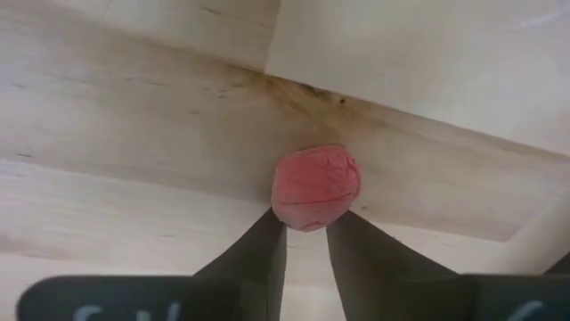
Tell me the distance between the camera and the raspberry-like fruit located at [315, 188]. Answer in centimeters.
7.6 centimeters
